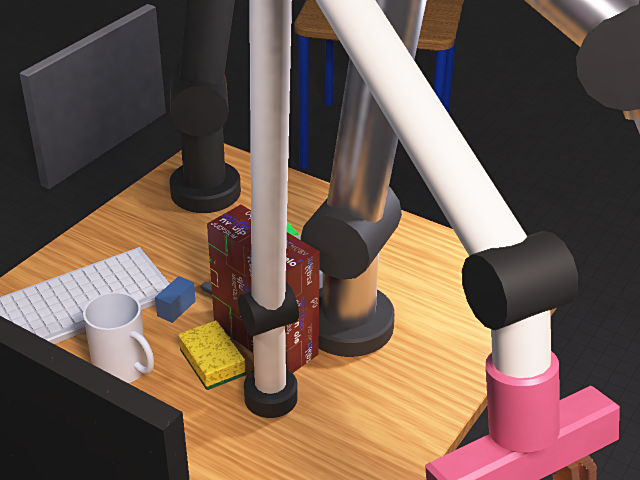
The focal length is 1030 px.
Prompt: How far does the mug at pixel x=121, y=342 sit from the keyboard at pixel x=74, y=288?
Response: It's about 0.22 m.

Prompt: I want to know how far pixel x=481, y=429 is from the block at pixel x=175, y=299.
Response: Straight line: 0.99 m.

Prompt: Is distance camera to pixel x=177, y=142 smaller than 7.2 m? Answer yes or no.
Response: yes

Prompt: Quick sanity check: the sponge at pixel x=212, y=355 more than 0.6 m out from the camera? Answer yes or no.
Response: yes

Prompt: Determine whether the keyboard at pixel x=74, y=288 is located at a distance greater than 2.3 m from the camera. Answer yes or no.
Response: no

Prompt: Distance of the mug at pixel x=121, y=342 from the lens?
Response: Close to 1.39 m.

